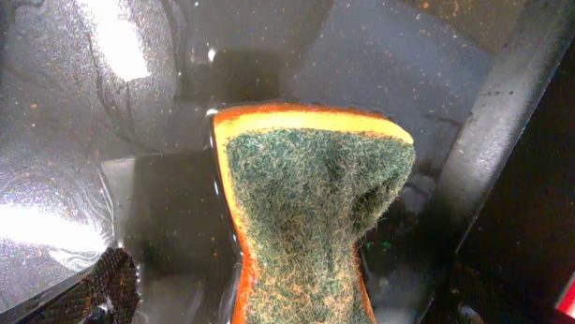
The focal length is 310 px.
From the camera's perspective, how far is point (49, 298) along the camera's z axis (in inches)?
2.53

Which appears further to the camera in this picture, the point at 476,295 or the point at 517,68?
the point at 517,68

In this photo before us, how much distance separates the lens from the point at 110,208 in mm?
99

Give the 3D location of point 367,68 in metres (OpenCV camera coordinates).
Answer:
(0.027, -0.032, 0.103)

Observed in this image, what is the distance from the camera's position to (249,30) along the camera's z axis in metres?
0.094

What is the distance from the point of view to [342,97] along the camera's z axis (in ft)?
0.338

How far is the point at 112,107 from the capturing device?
93 millimetres

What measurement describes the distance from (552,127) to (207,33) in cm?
11.6

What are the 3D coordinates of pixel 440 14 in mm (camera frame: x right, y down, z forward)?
(52, -50, 102)

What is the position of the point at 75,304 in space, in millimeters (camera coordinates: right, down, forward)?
(-49, 33, 69)

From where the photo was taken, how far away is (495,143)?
0.111 metres

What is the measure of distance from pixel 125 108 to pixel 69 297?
0.177 ft

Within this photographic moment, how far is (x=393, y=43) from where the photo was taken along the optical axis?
0.103m

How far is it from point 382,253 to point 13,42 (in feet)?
0.452

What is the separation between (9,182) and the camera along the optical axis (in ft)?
0.305

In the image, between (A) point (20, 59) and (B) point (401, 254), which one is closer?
(A) point (20, 59)

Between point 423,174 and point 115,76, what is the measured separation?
0.109 m

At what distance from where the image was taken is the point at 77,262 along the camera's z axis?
0.102 metres

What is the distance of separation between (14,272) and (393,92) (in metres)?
0.142

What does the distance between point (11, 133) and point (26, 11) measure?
0.116ft

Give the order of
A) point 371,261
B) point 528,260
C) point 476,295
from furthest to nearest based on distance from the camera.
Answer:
point 371,261 → point 528,260 → point 476,295

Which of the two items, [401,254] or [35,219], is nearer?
[35,219]

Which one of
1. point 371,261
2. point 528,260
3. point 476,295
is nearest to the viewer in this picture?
point 476,295
